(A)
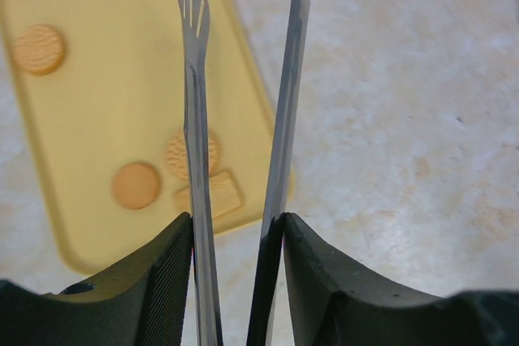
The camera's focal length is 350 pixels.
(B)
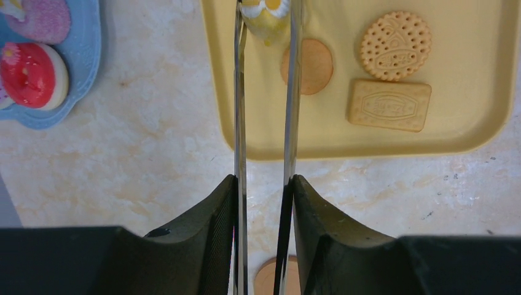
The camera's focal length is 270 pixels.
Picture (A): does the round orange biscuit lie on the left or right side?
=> left
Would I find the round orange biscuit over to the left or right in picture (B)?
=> right
